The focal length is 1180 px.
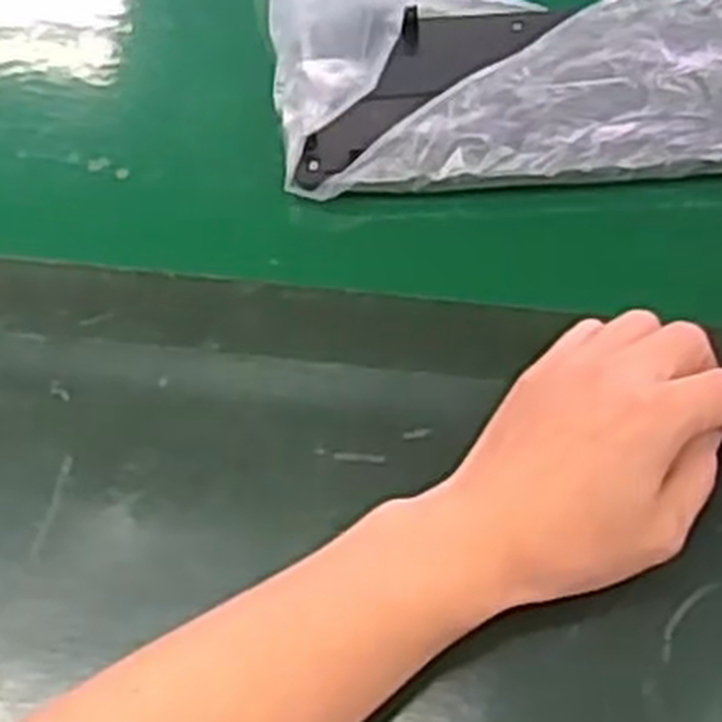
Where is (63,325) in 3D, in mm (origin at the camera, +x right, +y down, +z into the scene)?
(-139, -17, 555)

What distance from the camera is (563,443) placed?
46.0 cm

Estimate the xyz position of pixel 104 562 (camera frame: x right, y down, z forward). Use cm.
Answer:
(-10.8, 8.4, 50.7)

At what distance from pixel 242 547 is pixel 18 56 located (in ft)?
1.018

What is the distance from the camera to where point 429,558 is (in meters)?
0.457

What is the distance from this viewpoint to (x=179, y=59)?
24.88 inches

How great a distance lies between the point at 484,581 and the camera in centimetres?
45.9

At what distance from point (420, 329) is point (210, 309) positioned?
0.099m

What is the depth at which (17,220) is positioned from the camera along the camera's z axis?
60.9cm

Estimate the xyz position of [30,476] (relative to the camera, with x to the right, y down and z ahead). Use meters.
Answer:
(-0.145, 0.050, 0.524)

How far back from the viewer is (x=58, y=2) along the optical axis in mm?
660

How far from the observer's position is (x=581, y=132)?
1.938 feet

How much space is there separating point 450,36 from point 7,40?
244 millimetres

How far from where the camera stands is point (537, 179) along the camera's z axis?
588 millimetres

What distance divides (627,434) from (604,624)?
0.088 m

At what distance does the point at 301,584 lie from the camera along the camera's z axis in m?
0.448

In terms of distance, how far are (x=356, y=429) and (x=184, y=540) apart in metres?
0.089

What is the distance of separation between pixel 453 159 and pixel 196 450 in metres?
0.192
